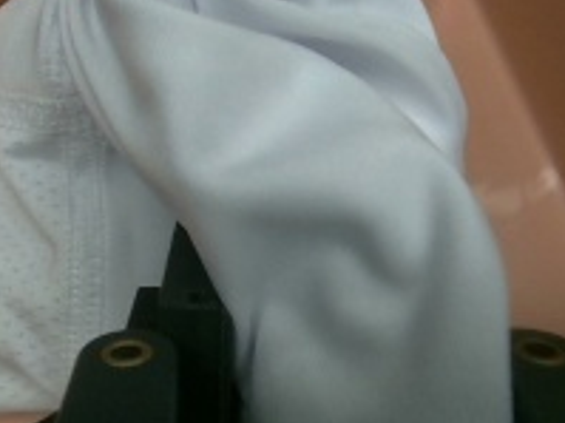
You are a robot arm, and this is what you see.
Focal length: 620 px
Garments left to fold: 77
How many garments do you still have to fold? I still have 77 garments to fold.
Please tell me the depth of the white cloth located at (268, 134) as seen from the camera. 3.2 inches
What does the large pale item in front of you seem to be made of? Smooth, stretchy fabric
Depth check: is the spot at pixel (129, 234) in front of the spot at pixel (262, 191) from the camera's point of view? No
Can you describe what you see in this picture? A pale, smooth cloth with stitched seams and a perforated section is bunched up around my black gripper, with an orange-brown surface behind it.
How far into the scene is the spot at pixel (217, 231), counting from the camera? 3.1 inches
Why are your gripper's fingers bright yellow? They aren't; they're black.
